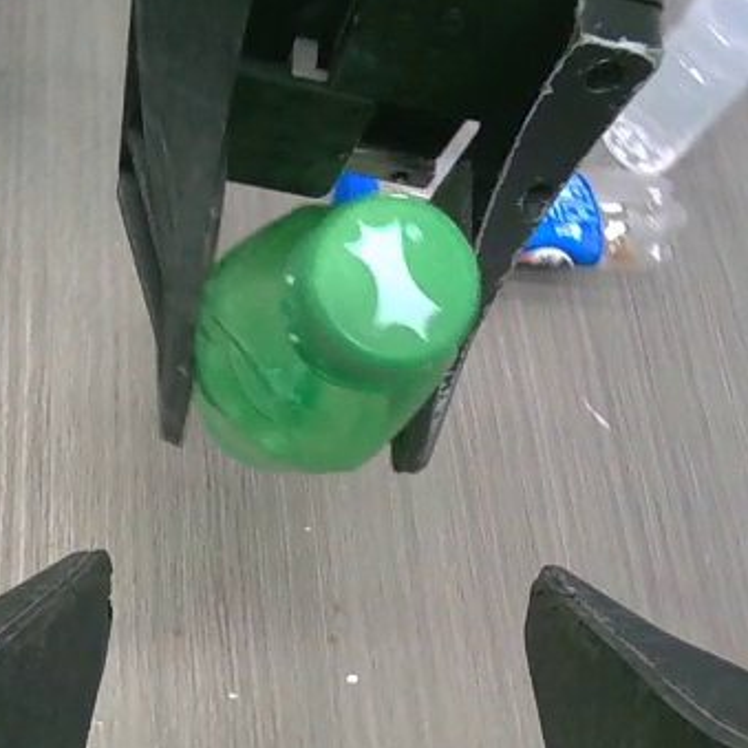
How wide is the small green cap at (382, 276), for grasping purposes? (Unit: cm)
I'd estimate 3.1 centimeters.
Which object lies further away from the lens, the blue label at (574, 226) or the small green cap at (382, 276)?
The blue label.
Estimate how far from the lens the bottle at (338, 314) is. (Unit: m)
Around 0.139 meters.
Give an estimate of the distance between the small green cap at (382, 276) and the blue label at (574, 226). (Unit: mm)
Roughly 440 millimeters in a straight line.
